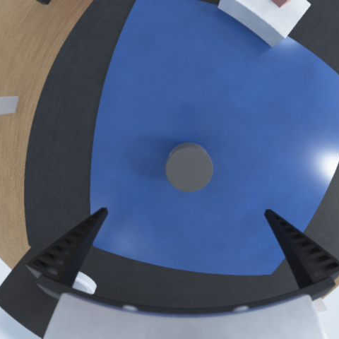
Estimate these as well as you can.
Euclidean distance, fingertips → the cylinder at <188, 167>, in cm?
8.7 centimetres
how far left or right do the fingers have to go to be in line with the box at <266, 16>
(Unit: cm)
9.2 centimetres to the right
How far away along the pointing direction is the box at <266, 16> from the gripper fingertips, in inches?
3.6 inches
